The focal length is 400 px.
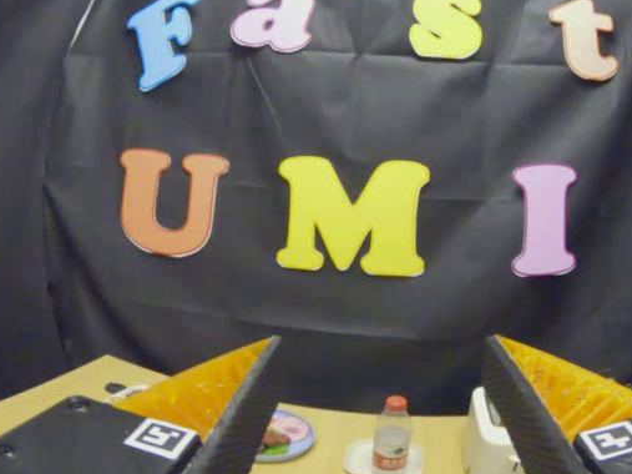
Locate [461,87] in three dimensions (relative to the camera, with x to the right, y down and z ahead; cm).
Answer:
(36.5, -42.9, 90.4)

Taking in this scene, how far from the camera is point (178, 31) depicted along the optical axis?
1.055 meters

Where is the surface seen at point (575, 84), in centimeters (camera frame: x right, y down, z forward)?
(68.2, -44.6, 82.9)

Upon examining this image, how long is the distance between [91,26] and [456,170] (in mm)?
1349

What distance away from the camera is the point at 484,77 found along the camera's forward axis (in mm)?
894

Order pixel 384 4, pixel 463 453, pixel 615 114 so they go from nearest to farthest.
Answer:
pixel 463 453, pixel 615 114, pixel 384 4

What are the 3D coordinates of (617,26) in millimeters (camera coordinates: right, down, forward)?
(879, -684, 774)

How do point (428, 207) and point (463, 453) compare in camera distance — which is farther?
point (428, 207)

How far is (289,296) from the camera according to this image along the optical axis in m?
0.996

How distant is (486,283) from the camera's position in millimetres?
891

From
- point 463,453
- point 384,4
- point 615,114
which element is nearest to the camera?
point 463,453

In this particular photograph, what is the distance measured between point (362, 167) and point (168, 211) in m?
0.538

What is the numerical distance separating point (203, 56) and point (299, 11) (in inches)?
12.66

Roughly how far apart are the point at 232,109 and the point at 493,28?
773mm

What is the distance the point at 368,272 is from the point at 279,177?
13.52 inches

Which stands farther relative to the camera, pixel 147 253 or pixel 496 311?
pixel 147 253

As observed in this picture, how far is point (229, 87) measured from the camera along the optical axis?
1021mm

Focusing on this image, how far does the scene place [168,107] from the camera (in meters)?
1.058

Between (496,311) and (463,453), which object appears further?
(496,311)

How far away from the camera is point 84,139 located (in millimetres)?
1072

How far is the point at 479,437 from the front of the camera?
53.4cm

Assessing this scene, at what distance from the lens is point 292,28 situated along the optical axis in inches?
38.98

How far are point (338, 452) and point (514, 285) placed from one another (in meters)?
0.599
